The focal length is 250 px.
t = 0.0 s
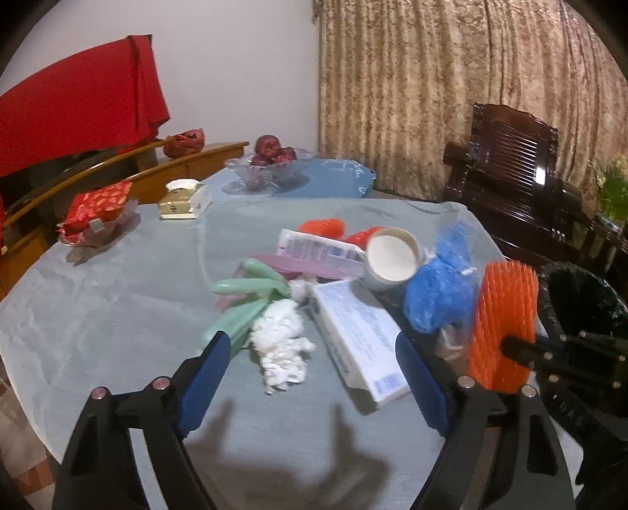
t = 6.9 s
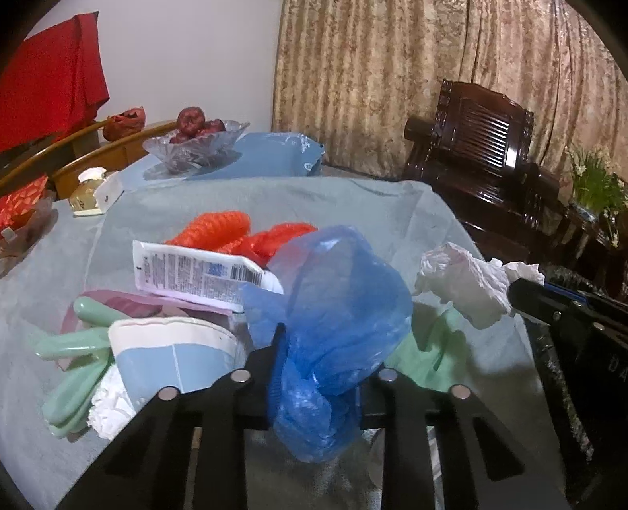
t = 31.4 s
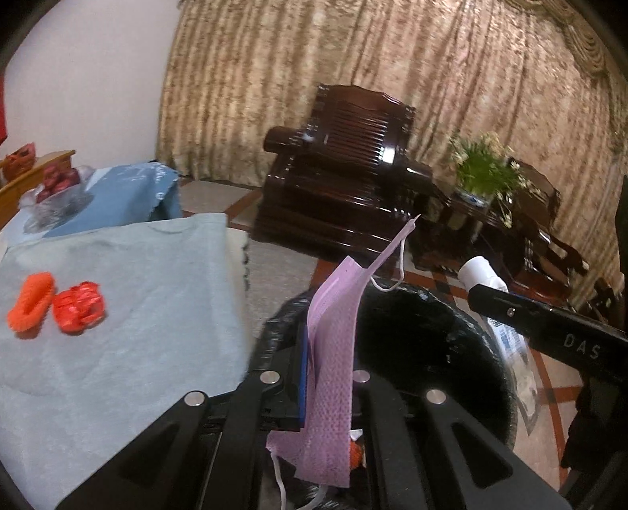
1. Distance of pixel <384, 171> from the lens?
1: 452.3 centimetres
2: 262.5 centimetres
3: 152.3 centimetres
3
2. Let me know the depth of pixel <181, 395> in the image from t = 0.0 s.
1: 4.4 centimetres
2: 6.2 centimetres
2
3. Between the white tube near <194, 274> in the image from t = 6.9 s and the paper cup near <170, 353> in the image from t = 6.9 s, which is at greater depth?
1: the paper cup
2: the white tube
2
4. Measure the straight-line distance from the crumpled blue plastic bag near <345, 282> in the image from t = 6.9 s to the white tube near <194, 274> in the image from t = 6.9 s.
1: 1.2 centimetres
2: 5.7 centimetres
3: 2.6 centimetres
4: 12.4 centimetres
4
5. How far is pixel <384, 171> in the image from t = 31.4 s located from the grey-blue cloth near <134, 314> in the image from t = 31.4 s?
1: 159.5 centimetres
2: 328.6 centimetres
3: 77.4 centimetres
1
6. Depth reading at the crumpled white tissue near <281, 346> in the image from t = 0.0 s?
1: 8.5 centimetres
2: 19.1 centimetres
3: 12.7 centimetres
2
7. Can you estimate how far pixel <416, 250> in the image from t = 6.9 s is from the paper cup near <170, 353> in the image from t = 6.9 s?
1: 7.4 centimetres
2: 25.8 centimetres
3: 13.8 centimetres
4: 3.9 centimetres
2
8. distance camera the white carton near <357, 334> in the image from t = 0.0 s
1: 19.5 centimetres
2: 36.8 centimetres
1
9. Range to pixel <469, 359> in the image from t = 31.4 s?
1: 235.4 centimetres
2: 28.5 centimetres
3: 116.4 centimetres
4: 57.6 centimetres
2
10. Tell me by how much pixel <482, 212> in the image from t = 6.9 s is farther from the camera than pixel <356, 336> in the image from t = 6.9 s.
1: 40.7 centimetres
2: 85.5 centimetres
2
